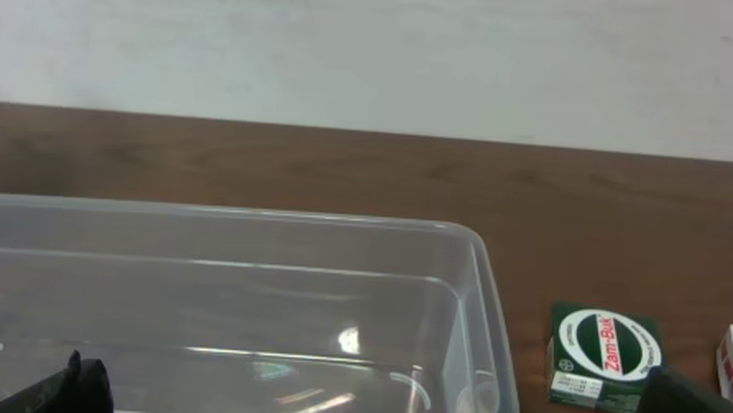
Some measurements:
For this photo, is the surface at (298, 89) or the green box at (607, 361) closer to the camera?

the green box at (607, 361)

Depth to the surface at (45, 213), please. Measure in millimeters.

274 millimeters

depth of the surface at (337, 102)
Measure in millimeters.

596 millimeters

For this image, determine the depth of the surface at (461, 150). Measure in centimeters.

57.0 centimeters

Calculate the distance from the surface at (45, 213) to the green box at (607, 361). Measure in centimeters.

30.9 centimeters

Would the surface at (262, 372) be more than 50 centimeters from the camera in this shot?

no

